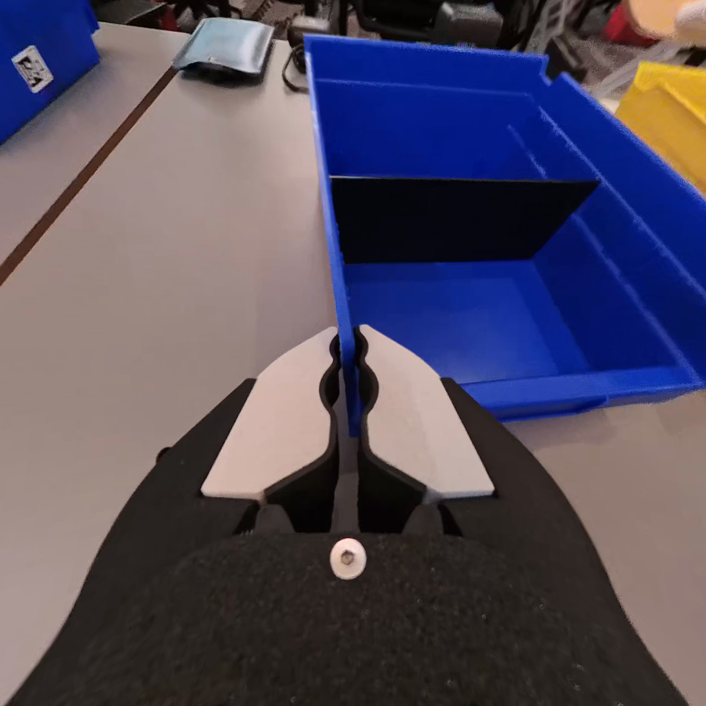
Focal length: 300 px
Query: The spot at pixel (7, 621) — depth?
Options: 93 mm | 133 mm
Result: 133 mm
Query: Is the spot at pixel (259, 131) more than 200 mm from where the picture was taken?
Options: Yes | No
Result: Yes
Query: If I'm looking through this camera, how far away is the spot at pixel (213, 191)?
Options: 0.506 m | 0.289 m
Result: 0.289 m
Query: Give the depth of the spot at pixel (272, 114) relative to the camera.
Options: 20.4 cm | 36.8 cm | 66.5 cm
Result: 36.8 cm
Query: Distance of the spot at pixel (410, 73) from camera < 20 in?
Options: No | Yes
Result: Yes
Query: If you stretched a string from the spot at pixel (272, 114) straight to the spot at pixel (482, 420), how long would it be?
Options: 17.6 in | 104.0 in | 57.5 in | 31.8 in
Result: 17.6 in
